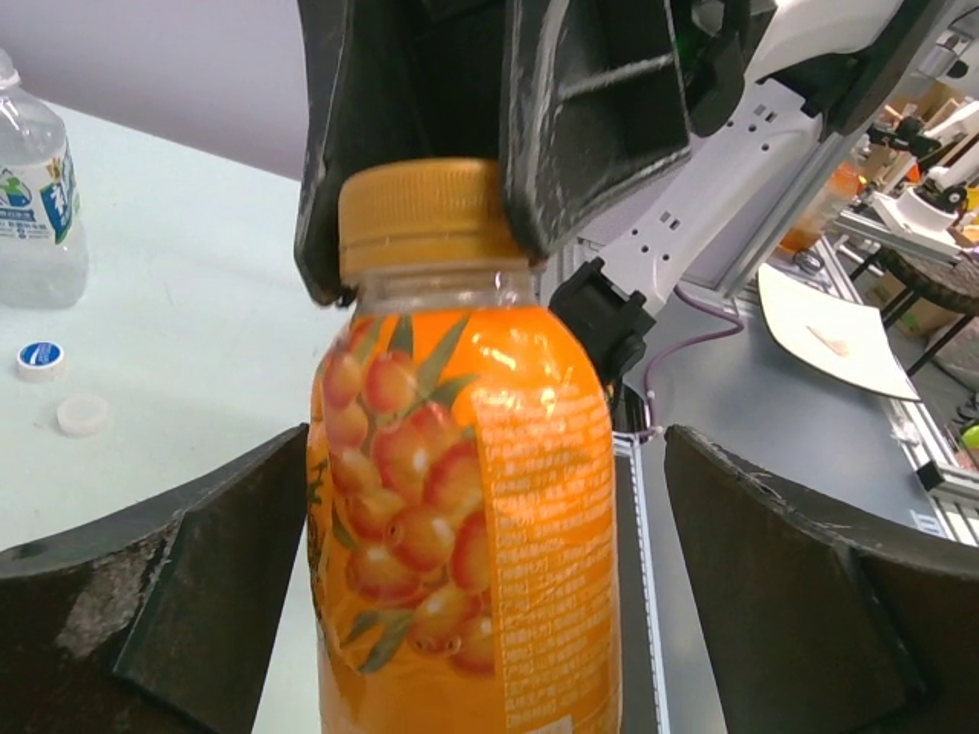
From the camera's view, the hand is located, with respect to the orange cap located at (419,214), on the right.
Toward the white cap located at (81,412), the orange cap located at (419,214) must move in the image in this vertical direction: down.
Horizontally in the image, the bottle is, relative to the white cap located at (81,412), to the right.
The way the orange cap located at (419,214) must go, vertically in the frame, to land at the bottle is down.
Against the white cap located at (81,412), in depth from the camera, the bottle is closer.
